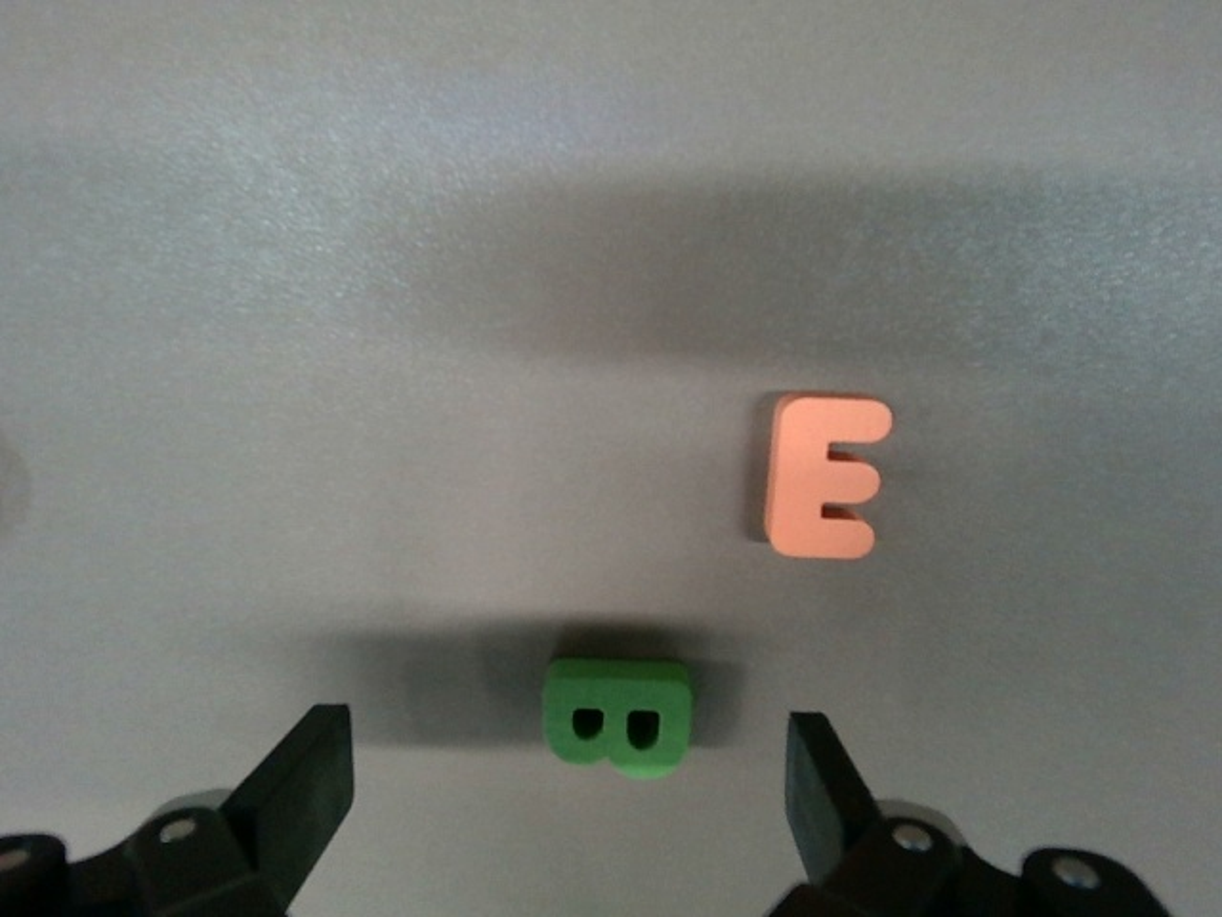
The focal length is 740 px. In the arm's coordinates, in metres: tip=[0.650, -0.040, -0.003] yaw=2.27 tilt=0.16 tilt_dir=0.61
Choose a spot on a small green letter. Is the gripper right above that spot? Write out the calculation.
Small green letter: pixel (621, 711)
Going straight down, the gripper lands at: (570, 746)
Offset right in the picture ~ 0.012 m
Offset up in the picture ~ 0.011 m
Picture right, in the arm's axes = (cos(yaw), sin(yaw)) = (cos(2.27), sin(2.27)) = (-0.644, 0.765)
Picture up, in the arm's axes = (-sin(yaw), cos(yaw)) = (-0.765, -0.644)
Move = offset right * picture right + offset up * picture up = 0.012 * (-0.644, 0.765) + 0.011 * (-0.765, -0.644) = (-0.016, 0.002) m
Target = tip + move = (0.650, -0.040) + (-0.016, 0.002) = (0.634, -0.038) m
Length of the move = sqrt((-0.016)**2 + 0.002**2) = 0.016 m
Lined up (within 0.02 m)? 0.016 < 0.02, so yes
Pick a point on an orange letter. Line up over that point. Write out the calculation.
Orange letter: pixel (812, 478)
Going straight down, the gripper lands at: (570, 746)
Offset right in the picture ~ 0.049 m
Offset up in the picture ~ 0.062 m
Picture right, in the arm's axes = (cos(yaw), sin(yaw)) = (cos(2.27), sin(2.27)) = (-0.644, 0.765)
Picture up, in the arm's axes = (-sin(yaw), cos(yaw)) = (-0.765, -0.644)
Move = offset right * picture right + offset up * picture up = 0.049 * (-0.644, 0.765) + 0.062 * (-0.765, -0.644) = (-0.079, -0.002) m
Target = tip + move = (0.650, -0.040) + (-0.079, -0.002) = (0.571, -0.042) m
Length of the move = sqrt((-0.079)**2 + (-0.002)**2) = 0.079 m
Lined up before the move (within 0.02 m)? 0.079 >= 0.02, so no
